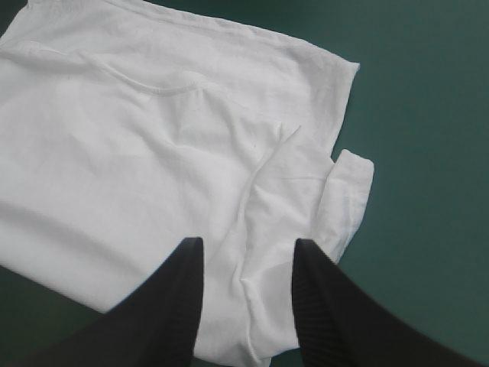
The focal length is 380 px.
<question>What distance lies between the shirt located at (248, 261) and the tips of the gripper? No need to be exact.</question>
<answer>about 22 cm</answer>
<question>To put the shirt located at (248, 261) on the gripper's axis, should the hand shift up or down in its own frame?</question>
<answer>down</answer>
